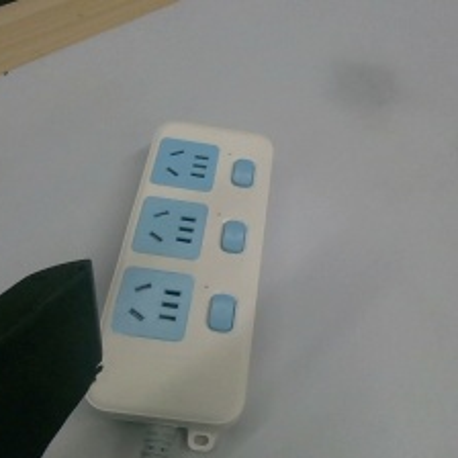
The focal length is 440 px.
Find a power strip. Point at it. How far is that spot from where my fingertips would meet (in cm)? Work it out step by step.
Where the fingertips would meet: pixel (312, 270), depth ≈ 11.2 cm
Power strip: pixel (187, 270), depth ≈ 22.1 cm
Forward = object depth − fingertip depth = 22.1 − 11.2 = 10.9 cm
Right of the fingertips ≈ -5.2 cm
Down from the fingertips ≈ 0.6 cm
Straight-line distance = √(forward² + right² + down²) = √(10.9² + (-5.2)² + 0.6²) = 12.1 cm
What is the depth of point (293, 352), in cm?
23.8
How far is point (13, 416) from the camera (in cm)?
6.2
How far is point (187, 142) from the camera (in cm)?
25.8
